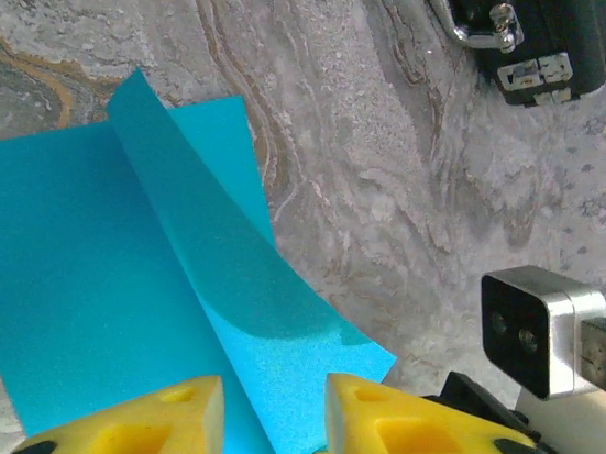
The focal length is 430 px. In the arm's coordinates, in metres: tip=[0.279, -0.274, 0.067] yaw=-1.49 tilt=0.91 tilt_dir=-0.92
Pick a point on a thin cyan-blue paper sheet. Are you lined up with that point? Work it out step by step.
Thin cyan-blue paper sheet: pixel (118, 265)
Going straight down, the gripper lands at: (149, 355)
Gap right in the picture ≈ -0.010 m
Gap up in the picture ≈ 0.027 m
Picture right, in the arm's axes = (cos(yaw), sin(yaw)) = (cos(-1.49), sin(-1.49)) = (0.081, -0.997)
Picture up, in the arm's axes = (-sin(yaw), cos(yaw)) = (0.997, 0.081)
Move = gap right * picture right + gap up * picture up = -0.010 * (0.081, -0.997) + 0.027 * (0.997, 0.081) = (0.026, 0.012) m
New position = tip + move = (0.279, -0.274) + (0.026, 0.012) = (0.305, -0.262) m
Distance to move = sqrt(0.026^2 + 0.012^2) = 0.029 m
Lined up (within 0.02 m)? 0.029 >= 0.02, so no
